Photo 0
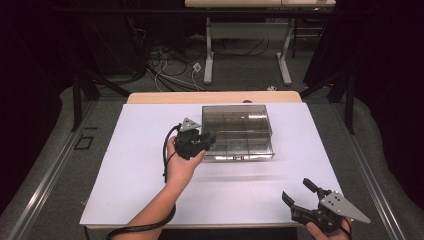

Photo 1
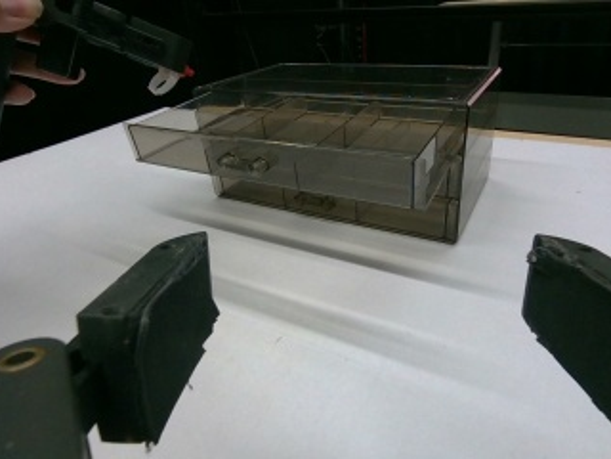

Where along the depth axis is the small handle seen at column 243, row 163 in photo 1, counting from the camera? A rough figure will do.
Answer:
Approximately 27 centimetres.
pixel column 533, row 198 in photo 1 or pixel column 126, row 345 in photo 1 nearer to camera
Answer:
I'd say pixel column 126, row 345 in photo 1.
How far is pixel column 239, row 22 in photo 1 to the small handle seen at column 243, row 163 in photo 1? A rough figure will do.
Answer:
Approximately 123 centimetres.
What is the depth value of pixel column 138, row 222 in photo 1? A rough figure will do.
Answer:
Maybe 39 centimetres.
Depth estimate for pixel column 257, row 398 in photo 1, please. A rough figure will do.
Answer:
21 centimetres.
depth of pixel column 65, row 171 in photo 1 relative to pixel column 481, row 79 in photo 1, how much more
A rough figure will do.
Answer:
The gap is 21 centimetres.
